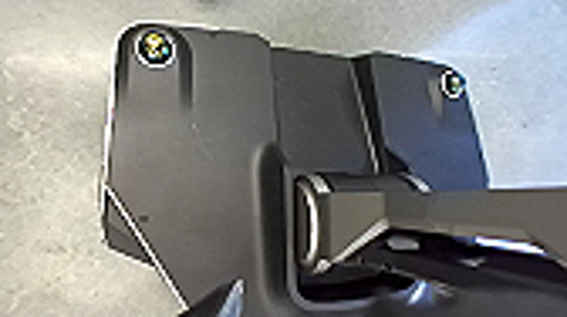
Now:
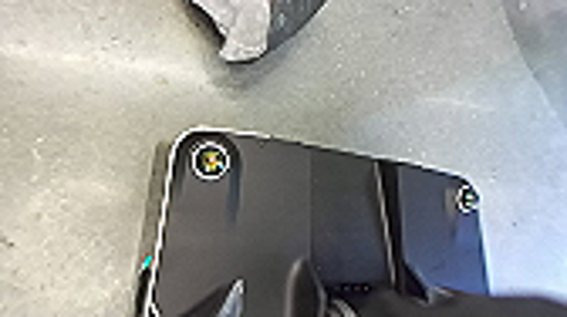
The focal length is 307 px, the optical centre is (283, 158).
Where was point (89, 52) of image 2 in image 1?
out of view
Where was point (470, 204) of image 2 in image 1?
[456, 88]
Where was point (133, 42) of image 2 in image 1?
out of view
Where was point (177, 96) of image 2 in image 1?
hidden
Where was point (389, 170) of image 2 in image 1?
[362, 63]
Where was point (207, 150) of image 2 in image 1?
[149, 34]
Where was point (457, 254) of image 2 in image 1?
[445, 138]
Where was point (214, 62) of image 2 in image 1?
out of view
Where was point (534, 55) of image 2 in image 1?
out of view
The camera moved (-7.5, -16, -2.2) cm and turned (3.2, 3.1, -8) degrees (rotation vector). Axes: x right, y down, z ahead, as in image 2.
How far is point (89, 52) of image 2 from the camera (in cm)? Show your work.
In image 1: out of view, so can't triangulate
Depth by eye ≈ 68.6 cm
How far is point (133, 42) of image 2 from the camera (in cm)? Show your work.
In image 1: out of view, so can't triangulate
Depth by eye ≈ 71.9 cm
